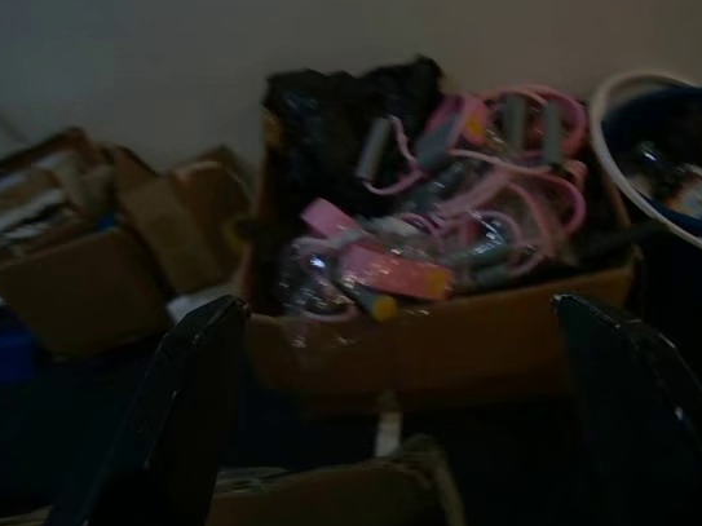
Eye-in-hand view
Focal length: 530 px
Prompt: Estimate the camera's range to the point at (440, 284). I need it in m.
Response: about 0.615 metres

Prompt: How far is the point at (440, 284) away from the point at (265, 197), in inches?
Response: about 12.6 inches

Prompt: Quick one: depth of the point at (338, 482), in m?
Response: about 0.316 metres

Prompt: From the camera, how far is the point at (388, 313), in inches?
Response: about 23.5 inches

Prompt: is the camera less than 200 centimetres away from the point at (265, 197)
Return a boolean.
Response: true

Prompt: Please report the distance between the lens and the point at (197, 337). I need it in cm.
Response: about 8.5 centimetres

